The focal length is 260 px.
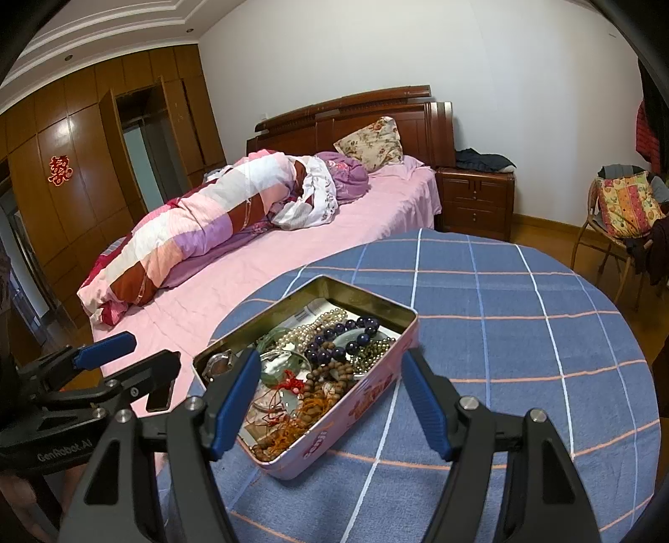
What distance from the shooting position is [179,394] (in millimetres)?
406

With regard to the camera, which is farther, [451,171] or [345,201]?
[451,171]

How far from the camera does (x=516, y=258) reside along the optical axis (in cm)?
33.9

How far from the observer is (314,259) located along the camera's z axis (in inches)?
30.94

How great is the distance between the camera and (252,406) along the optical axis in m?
0.220

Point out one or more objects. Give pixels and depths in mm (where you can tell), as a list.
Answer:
- blue checked cloth [524, 293]: 278 mm
- pearl strand [310, 329]
- dark phone [161, 396]: 398 mm
- open pink tin [369, 390]: 197 mm

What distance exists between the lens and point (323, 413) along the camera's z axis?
0.184 m

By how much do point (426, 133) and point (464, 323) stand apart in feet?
5.463

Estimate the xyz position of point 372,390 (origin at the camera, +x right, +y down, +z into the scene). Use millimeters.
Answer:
(33, 100, 201)

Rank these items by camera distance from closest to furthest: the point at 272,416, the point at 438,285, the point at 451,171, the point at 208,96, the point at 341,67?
the point at 272,416
the point at 438,285
the point at 451,171
the point at 341,67
the point at 208,96

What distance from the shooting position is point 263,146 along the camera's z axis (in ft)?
7.563

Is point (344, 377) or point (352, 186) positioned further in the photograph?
point (352, 186)

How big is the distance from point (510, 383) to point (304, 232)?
877 millimetres

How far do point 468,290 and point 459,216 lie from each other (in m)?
1.456

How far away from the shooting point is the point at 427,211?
1340 mm

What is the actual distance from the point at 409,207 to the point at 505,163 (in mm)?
936

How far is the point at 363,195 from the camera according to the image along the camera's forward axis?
126.8 cm

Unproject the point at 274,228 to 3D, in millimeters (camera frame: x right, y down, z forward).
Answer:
(-256, -184, 1075)
